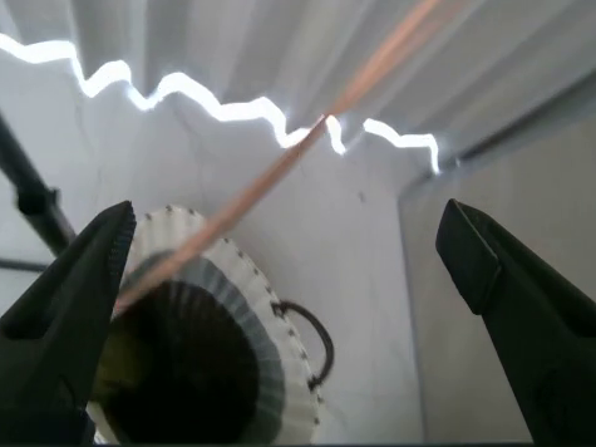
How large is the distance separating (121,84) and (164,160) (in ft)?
0.836

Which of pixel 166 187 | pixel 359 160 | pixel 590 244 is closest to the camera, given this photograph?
pixel 590 244

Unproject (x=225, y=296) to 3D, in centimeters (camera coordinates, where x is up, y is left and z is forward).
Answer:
(-15.6, 15.6, 85.0)

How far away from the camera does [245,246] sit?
1.122 metres

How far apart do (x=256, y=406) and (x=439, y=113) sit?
955 mm

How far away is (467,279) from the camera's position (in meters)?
0.185

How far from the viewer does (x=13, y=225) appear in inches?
36.53

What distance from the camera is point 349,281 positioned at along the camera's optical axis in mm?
1211

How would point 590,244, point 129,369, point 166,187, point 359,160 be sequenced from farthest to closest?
point 359,160 → point 166,187 → point 590,244 → point 129,369

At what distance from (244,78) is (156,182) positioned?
0.378 meters

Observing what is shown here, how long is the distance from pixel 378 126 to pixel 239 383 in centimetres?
88.5

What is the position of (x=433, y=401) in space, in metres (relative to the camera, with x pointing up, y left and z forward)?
(-0.487, -0.368, 1.143)

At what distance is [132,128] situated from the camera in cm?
110.2

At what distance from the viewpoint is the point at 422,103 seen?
1.196 metres

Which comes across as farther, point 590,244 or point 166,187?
point 166,187

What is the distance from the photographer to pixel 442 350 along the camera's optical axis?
3.749 ft

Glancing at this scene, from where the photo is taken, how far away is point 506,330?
0.526 ft

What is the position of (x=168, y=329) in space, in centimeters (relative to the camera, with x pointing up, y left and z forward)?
(-23.3, 28.4, 86.4)

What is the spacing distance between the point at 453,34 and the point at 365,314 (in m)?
0.750

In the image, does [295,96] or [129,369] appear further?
[295,96]

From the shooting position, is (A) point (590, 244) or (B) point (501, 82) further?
(B) point (501, 82)

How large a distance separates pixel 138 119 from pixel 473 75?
0.902 metres

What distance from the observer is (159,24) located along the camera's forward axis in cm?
90.2
